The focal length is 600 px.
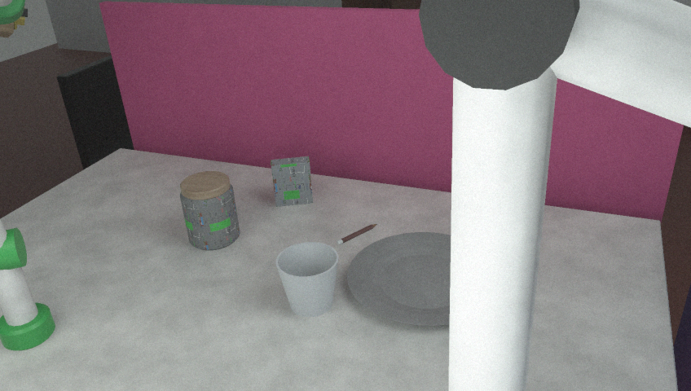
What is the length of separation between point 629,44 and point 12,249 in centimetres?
74.6

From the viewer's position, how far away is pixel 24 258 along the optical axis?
31.45 inches

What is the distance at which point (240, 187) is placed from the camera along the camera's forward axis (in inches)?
48.27

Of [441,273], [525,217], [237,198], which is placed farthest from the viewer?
[237,198]

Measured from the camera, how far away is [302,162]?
111.2cm

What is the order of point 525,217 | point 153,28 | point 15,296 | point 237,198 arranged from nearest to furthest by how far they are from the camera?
point 525,217 → point 15,296 → point 237,198 → point 153,28

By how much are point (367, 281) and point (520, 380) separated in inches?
18.28

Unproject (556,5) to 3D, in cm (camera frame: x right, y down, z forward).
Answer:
(10.4, -9.4, 29.7)

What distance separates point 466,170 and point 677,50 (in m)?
0.132

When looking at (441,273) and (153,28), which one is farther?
(153,28)

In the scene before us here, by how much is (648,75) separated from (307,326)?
0.610m

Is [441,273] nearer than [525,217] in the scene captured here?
No

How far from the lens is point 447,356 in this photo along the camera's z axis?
0.775 m

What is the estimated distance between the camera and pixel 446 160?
1.195 meters

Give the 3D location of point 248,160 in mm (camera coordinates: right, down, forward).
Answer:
(-223, -82, 1383)

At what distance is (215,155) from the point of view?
1.415 metres

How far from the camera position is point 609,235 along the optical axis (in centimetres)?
100.0

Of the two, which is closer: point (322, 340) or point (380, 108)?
point (322, 340)

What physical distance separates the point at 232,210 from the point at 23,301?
1.116 feet

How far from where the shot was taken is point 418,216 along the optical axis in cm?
108.9

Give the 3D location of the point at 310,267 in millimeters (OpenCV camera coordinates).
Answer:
(-52, 108, 897)

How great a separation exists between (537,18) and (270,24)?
965 mm

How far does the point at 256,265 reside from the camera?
97.8 cm
